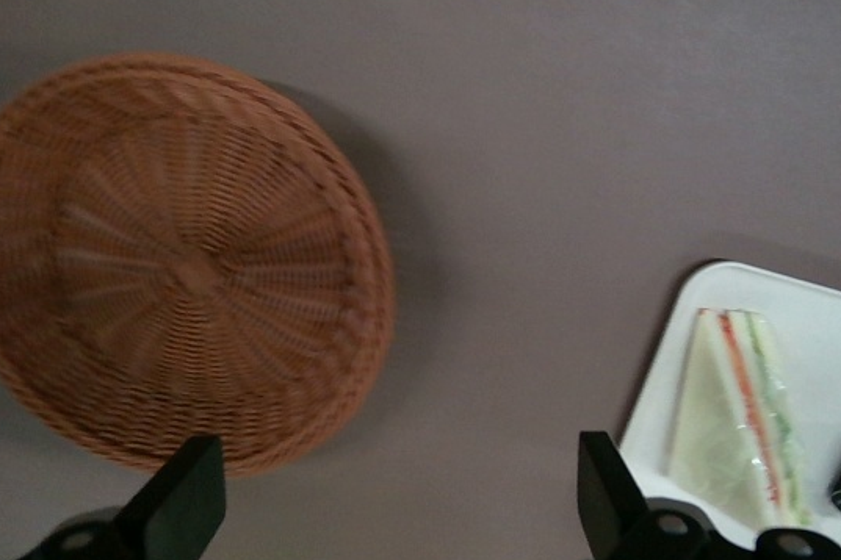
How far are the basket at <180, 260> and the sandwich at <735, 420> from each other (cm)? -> 43 cm
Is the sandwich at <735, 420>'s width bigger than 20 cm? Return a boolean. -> false
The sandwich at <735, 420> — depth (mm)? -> 463 mm
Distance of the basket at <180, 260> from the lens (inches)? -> 17 in
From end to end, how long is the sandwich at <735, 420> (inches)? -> 7 in
